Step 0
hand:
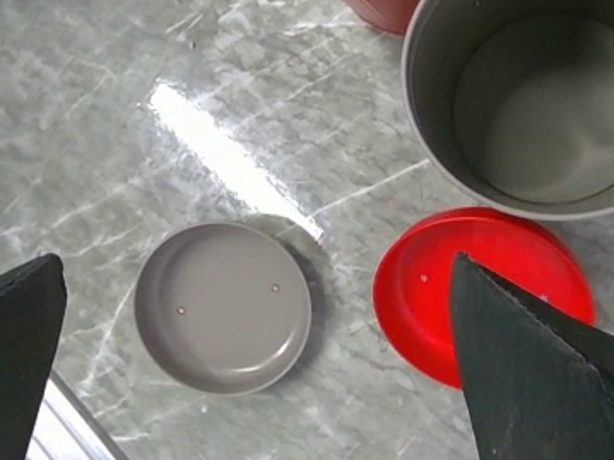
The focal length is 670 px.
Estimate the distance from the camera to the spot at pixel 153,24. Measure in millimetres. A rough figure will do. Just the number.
451
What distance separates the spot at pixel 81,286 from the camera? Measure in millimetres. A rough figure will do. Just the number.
487
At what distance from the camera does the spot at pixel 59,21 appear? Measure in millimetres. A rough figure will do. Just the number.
476
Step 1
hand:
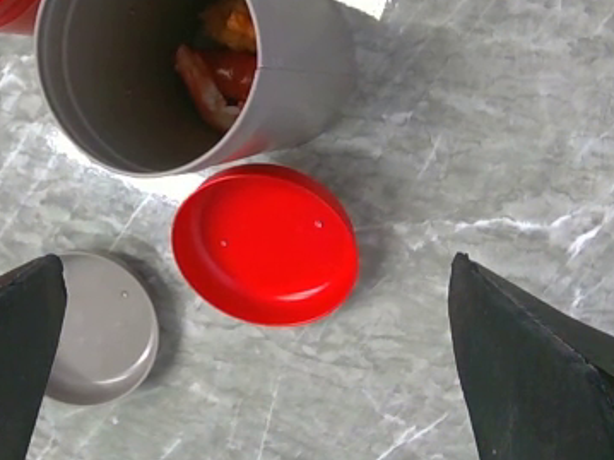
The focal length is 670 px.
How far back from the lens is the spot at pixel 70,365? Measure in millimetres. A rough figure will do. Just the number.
485
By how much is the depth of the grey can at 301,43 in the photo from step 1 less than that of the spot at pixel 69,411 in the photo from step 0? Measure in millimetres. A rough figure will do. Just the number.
200
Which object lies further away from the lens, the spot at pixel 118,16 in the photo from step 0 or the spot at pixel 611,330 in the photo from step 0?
spot at pixel 118,16 in the photo from step 0
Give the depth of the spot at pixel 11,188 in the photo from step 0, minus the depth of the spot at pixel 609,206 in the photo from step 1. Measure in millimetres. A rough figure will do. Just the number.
131
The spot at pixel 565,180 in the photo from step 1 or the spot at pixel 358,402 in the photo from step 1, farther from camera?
spot at pixel 358,402 in the photo from step 1
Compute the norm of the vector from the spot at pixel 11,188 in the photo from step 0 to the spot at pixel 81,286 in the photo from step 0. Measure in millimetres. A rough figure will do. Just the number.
96
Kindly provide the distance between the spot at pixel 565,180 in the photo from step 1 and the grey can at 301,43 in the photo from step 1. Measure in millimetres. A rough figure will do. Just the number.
173
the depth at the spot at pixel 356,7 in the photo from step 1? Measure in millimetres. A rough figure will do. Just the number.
389
